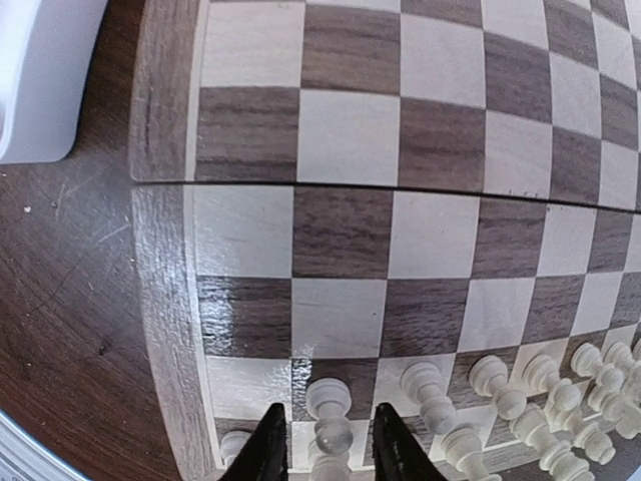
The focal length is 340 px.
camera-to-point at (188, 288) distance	10 centimeters.
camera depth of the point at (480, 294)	11 centimeters.
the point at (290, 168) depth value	10 centimeters.
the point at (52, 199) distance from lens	12 centimeters.
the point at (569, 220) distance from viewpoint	11 centimeters.
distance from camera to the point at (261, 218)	10 centimeters.
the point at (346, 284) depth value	11 centimeters.
